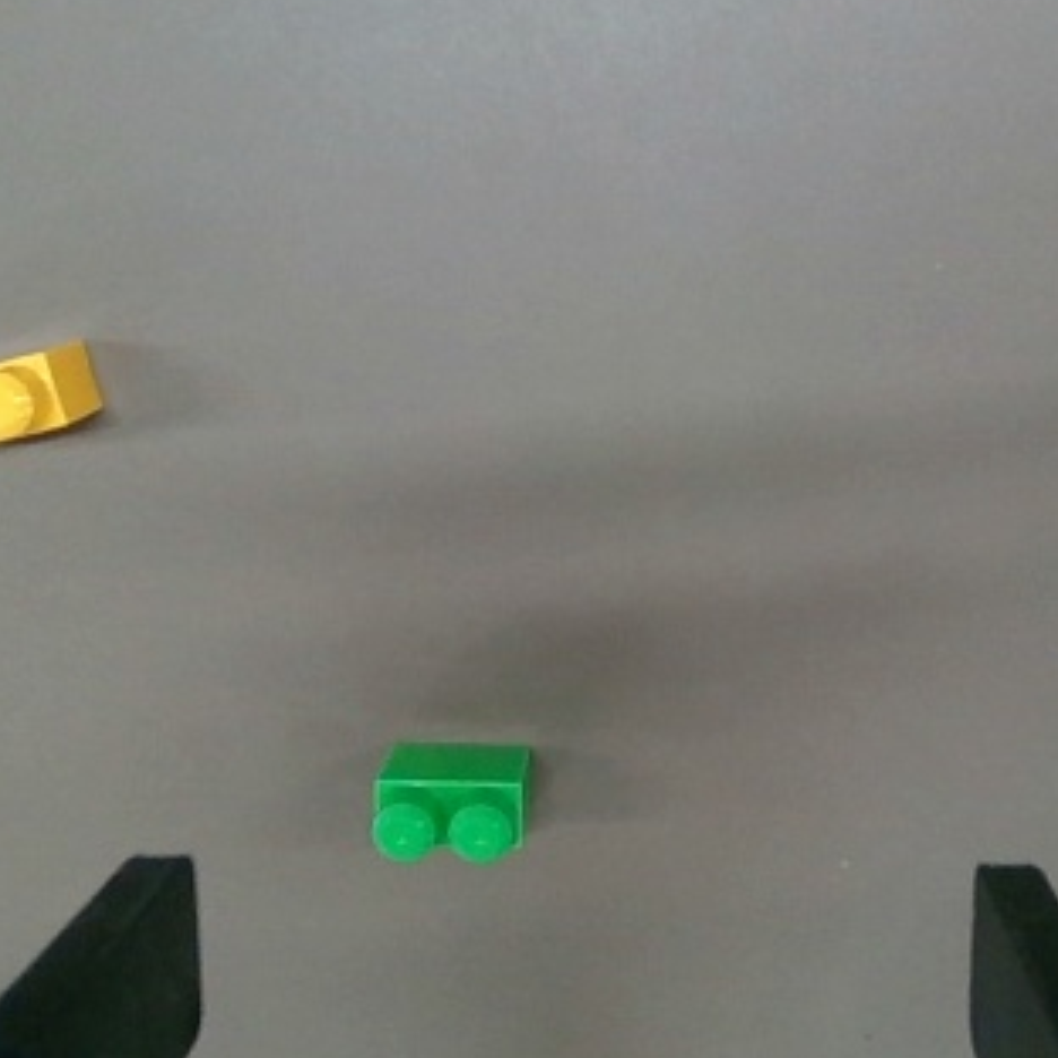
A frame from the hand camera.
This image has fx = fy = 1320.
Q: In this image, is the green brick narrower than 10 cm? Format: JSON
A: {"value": true}
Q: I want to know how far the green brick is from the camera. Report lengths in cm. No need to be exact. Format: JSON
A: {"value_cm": 56}
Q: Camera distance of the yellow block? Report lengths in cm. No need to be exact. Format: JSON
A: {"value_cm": 52}
